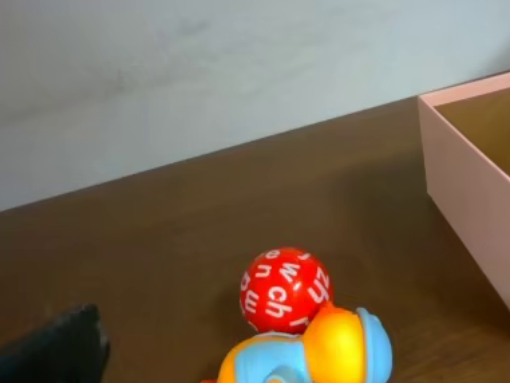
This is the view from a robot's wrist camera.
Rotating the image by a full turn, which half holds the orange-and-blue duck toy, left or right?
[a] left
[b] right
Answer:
b
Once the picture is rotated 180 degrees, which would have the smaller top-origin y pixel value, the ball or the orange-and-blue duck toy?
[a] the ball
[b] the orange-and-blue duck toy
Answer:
b
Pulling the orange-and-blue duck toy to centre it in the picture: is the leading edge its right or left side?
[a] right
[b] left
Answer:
b
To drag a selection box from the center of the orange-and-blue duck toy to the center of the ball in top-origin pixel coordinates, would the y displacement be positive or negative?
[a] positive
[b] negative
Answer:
b
